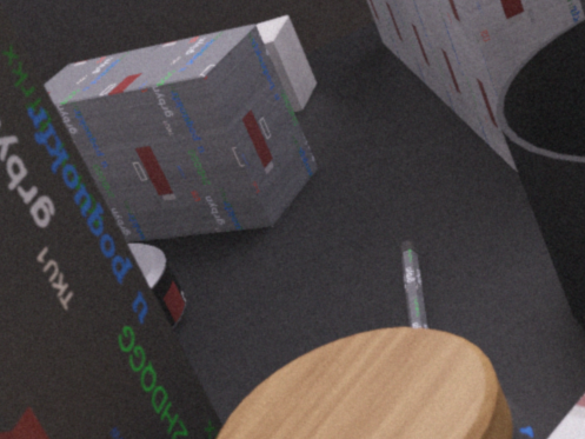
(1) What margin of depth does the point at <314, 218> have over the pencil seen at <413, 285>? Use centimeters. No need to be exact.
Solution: 12
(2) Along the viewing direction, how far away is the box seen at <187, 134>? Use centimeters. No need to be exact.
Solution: 72
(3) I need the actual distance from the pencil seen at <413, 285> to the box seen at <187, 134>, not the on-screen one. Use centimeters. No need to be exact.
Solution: 19
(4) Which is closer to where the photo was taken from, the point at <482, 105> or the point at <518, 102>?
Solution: point at <518, 102>
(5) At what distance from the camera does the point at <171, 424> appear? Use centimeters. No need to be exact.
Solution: 31
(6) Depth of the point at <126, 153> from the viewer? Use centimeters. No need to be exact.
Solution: 75
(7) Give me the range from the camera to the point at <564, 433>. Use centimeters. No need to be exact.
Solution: 23
